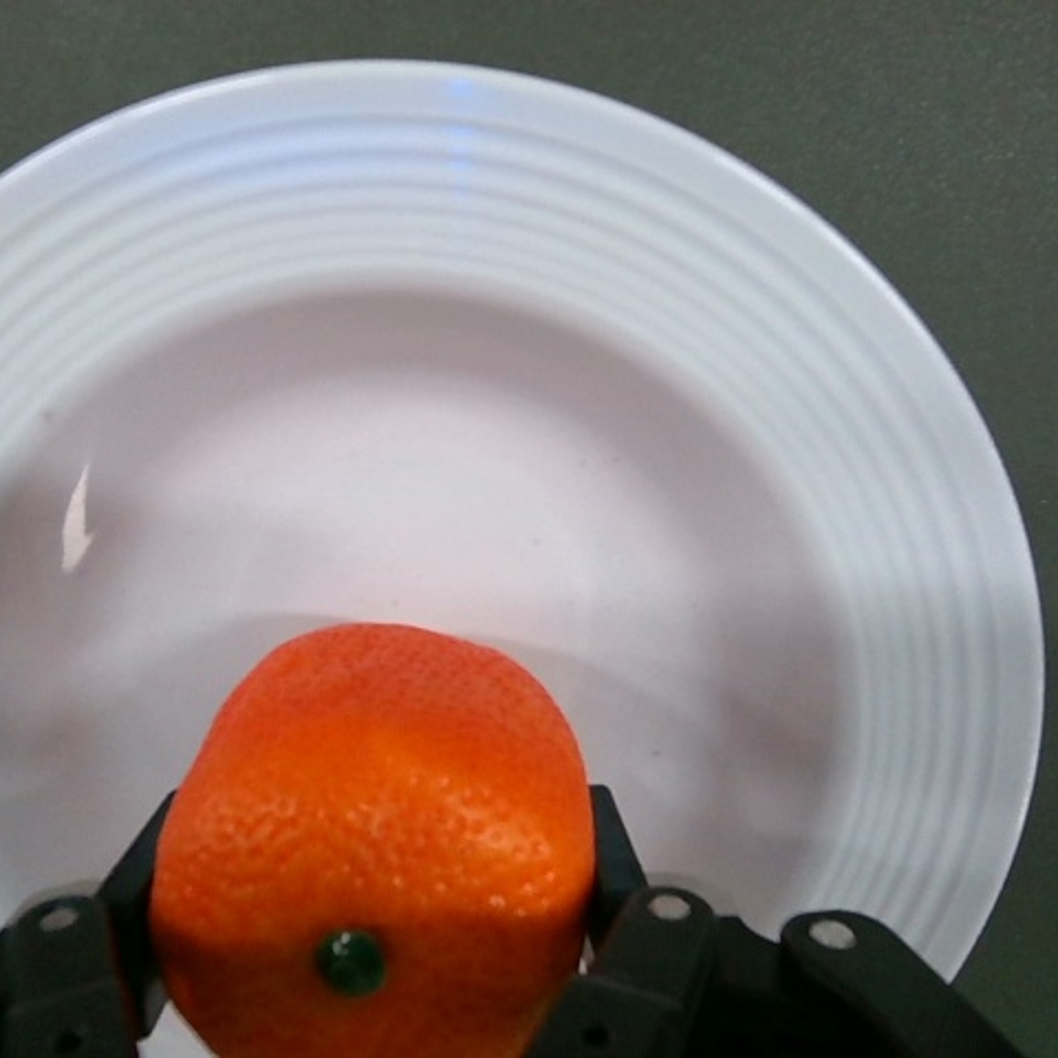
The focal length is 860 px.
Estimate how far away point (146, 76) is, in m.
0.15
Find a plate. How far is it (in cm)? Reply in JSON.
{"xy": [461, 351], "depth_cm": 14.7}
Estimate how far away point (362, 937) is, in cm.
10.7
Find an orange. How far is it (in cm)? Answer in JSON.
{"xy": [378, 858], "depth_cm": 10.7}
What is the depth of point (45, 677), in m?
0.16
